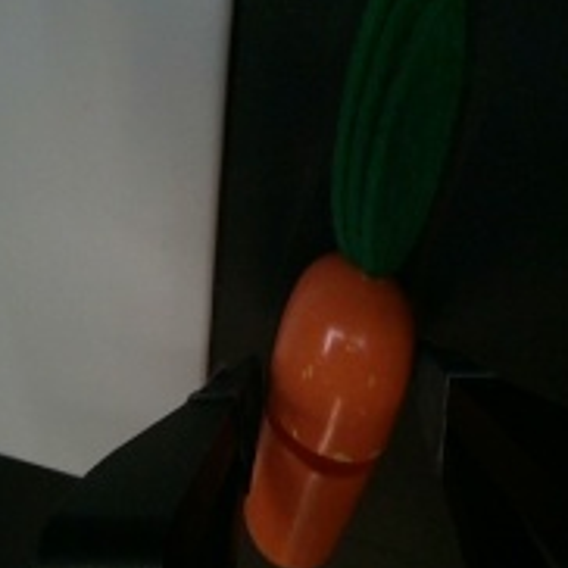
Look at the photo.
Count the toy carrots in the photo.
There is one toy carrot.
camera to the spot at x=63, y=166 distance pls
Use cm. Answer in JSON.
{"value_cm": 12.9}
Is the separation between point x=238, y=198 and the camera under 30 cm? Answer in JSON.
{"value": true}
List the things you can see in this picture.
A toy carrot with a green top, two dark gripper fingers, and a flat white surface or panel on a dark background are in view.
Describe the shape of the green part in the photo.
Long, ridged and leaf-like
